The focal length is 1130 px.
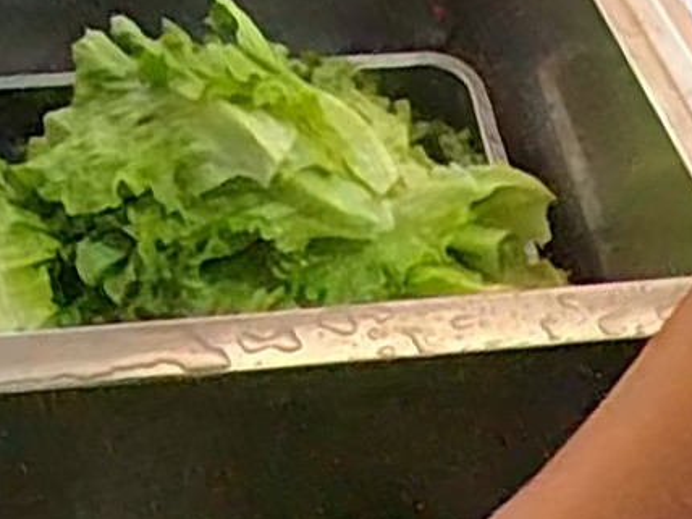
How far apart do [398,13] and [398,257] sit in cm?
44.1

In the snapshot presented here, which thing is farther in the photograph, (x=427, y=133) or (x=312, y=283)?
(x=427, y=133)

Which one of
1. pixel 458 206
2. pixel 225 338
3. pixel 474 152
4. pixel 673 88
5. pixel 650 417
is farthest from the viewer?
pixel 474 152

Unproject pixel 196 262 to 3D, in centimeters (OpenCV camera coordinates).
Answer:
(-8.3, 0.2, 62.1)

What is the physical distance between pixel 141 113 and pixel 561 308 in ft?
0.886

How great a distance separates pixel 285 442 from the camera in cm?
55.4

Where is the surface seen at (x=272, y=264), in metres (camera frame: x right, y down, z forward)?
(-0.041, 0.003, 0.619)

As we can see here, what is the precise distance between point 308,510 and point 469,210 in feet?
0.707

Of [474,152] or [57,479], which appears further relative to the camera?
[474,152]

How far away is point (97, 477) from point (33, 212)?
0.177m

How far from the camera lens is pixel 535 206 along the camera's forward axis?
0.708m

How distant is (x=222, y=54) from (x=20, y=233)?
15.8cm

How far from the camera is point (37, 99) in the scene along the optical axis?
30.43 inches

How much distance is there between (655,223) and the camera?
0.715 meters

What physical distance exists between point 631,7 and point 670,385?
13.97 inches

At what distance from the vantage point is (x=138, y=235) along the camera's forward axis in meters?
0.624

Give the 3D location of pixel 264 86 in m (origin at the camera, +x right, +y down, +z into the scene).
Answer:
(-0.044, -0.092, 0.610)

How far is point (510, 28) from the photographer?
1090mm

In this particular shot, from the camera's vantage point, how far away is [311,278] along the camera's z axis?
2.062 ft

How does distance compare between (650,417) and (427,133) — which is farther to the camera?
(427,133)

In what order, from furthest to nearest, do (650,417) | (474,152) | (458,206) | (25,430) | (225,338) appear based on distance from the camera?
(474,152)
(458,206)
(25,430)
(225,338)
(650,417)

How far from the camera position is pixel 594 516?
32.1 centimetres

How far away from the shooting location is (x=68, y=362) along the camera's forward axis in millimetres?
429
